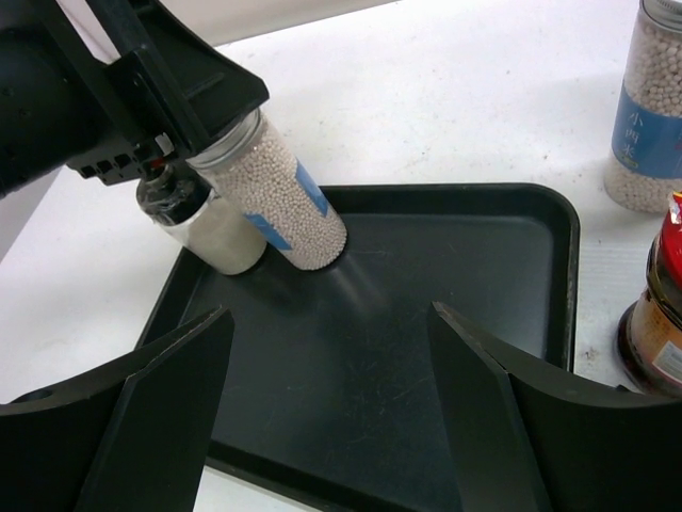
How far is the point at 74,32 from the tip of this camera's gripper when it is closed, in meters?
0.155

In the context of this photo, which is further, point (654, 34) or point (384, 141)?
point (384, 141)

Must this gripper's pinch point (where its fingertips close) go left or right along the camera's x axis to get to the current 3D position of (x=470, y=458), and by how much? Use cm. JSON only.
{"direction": "right", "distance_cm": 3.6}

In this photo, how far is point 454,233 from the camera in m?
0.331

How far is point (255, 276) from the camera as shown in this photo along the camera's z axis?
38.9cm

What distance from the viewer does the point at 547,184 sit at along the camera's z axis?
0.321m

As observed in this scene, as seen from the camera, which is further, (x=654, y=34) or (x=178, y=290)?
(x=178, y=290)

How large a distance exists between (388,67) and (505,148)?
185 millimetres

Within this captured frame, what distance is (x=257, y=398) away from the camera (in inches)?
12.87

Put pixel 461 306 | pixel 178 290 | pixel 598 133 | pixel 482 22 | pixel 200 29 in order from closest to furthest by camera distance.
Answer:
1. pixel 461 306
2. pixel 598 133
3. pixel 178 290
4. pixel 482 22
5. pixel 200 29

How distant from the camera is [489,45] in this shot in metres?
0.419

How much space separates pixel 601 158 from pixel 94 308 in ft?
1.670

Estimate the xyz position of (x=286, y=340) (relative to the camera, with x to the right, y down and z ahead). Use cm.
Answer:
(-4.6, 6.6, 34.2)

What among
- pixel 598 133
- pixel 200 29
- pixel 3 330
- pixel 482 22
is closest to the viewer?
pixel 598 133

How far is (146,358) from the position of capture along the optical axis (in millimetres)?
95

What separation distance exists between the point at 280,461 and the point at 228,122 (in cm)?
22.9

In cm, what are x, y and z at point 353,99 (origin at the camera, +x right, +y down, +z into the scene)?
(1.1, -17.5, 45.8)

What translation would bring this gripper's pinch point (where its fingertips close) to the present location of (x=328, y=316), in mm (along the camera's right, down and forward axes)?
(-6, 26, 189)

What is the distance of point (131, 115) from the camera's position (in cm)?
19.0

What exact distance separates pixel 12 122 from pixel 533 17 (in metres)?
0.449

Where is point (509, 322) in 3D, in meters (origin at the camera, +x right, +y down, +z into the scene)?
(0.113, 0.042, 0.282)

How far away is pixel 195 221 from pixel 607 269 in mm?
299

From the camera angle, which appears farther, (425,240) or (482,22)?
(482,22)

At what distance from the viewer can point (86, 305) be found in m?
0.466

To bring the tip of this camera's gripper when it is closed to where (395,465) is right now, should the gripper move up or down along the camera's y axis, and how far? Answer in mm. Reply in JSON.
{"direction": "down", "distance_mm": 112}

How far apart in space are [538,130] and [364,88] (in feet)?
0.646

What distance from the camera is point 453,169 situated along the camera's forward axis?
1.188ft
